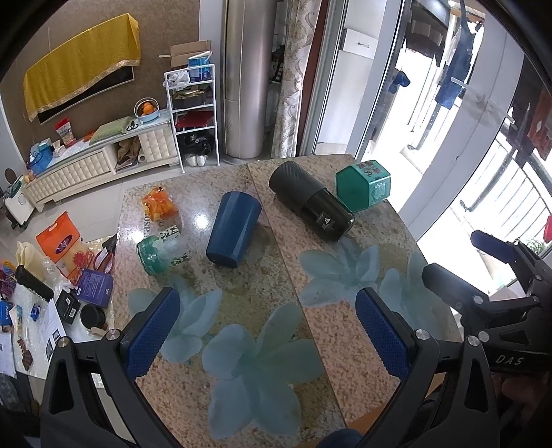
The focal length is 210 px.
The camera sees point (170, 222) at a depth of 40.7 centimetres.
The distance between the camera and point (91, 263) comes out to 61.3 centimetres.
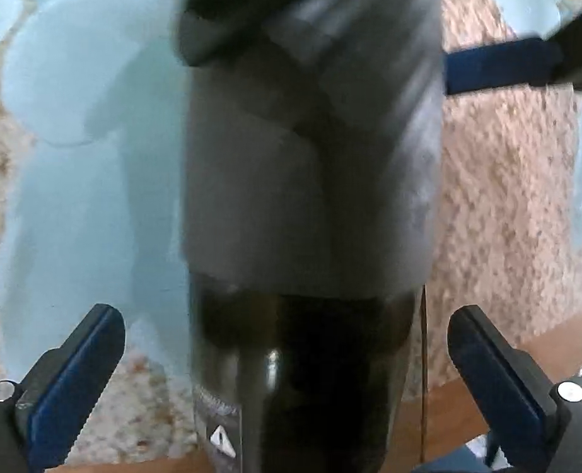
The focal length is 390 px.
The camera sees point (183, 370) at a depth of 16.7 centimetres.
The distance between the camera and point (144, 348) comes out to 16.0 centimetres.
